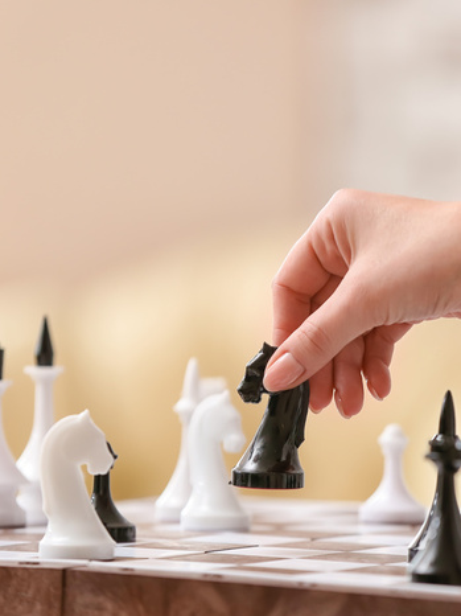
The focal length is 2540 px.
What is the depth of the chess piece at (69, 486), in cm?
104.4
